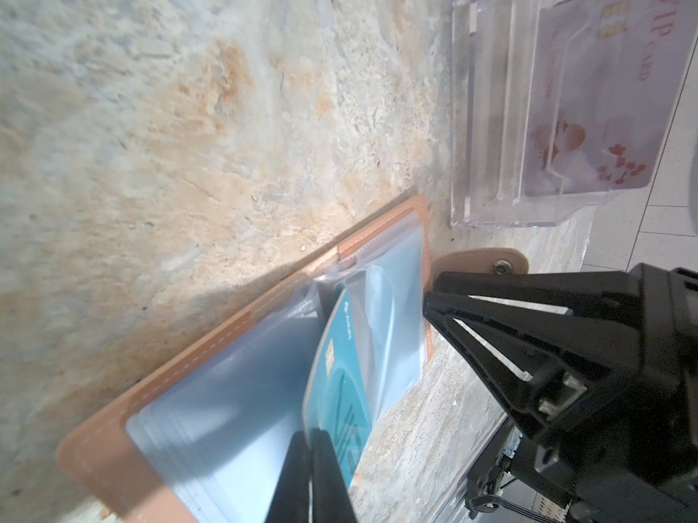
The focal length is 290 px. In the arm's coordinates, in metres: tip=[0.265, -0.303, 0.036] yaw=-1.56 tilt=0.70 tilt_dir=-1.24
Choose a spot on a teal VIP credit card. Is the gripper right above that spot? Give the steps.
Teal VIP credit card: pixel (338, 376)
Going straight down, the gripper lands at: (274, 404)
Offset right in the image ≈ 0.021 m
Offset up in the image ≈ 0.010 m
Image right, in the arm's axes = (cos(yaw), sin(yaw)) = (cos(-1.56), sin(-1.56)) = (0.011, -1.000)
Image up, in the arm's axes = (-sin(yaw), cos(yaw)) = (1.000, 0.011)
Move = offset right × image right + offset up × image up = 0.021 × (0.011, -1.000) + 0.010 × (1.000, 0.011) = (0.010, -0.021) m
Target = tip + move = (0.265, -0.303) + (0.010, -0.021) = (0.275, -0.324) m
Distance to move = √(0.010² + (-0.021)²) = 0.023 m
Lined up (within 0.02 m)? 0.023 ≥ 0.02, so no
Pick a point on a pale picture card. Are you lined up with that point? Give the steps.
Pale picture card: pixel (628, 112)
Going straight down, the gripper lands at: (274, 404)
Offset right in the image ≈ 0.172 m
Offset up in the image ≈ 0.108 m
Image right, in the arm's axes = (cos(yaw), sin(yaw)) = (cos(-1.56), sin(-1.56)) = (0.011, -1.000)
Image up, in the arm's axes = (-sin(yaw), cos(yaw)) = (1.000, 0.011)
Move = offset right × image right + offset up × image up = 0.172 × (0.011, -1.000) + 0.108 × (1.000, 0.011) = (0.110, -0.171) m
Target = tip + move = (0.265, -0.303) + (0.110, -0.171) = (0.375, -0.474) m
Distance to move = √(0.110² + (-0.171)²) = 0.203 m
Lined up (within 0.02 m)? 0.203 ≥ 0.02, so no
